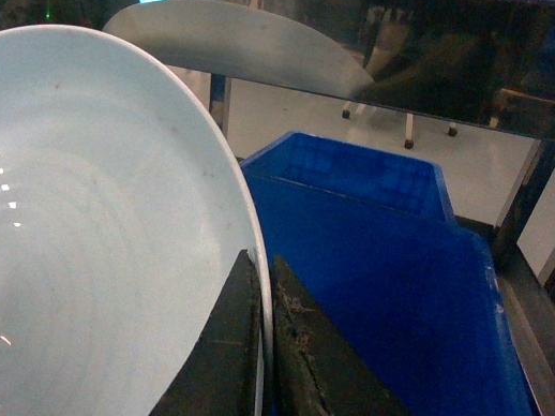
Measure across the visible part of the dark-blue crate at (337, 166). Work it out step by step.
Actual size ≈ 32.6 cm
Edge pixels: (264, 148), (447, 194)
Apparent size = √((447 − 264)² + (194 − 148)²) = 189 px
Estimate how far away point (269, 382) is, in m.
0.085
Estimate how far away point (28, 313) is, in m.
0.129
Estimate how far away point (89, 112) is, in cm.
13.7
